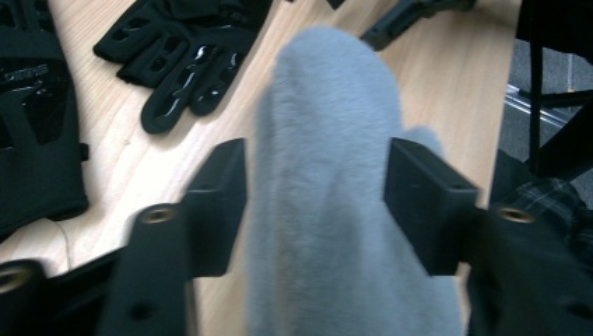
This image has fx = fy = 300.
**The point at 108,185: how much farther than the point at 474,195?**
It's 106 mm deeper.

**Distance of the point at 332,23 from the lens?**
Its depth is about 272 mm.

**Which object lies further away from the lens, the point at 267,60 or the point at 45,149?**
The point at 267,60 is further.

